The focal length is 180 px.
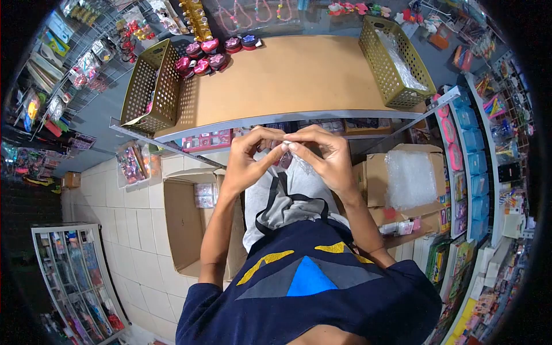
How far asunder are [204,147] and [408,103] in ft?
2.262

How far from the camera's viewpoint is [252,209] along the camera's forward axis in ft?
1.947

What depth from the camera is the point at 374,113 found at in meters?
0.410

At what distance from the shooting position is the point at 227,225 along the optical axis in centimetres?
33.2

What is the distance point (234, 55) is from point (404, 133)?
1.220 m

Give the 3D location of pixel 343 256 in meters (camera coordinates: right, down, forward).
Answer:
(0.136, 0.150, 0.284)

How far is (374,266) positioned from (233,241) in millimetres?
589

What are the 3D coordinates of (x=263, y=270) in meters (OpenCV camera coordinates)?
(-0.013, 0.173, 0.290)

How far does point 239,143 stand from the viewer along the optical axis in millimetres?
252

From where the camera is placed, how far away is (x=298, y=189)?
24.37 inches

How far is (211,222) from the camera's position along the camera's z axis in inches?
12.73

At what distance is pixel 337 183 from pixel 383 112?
33.0 cm

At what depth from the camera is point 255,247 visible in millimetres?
460

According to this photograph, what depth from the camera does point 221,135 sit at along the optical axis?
24.76 inches

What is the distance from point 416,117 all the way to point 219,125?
619 mm

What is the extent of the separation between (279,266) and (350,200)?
17.2 centimetres

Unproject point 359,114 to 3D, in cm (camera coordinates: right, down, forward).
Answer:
(23.9, -16.5, 41.2)

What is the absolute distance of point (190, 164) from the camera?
125.9 cm

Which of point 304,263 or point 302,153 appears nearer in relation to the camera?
point 302,153
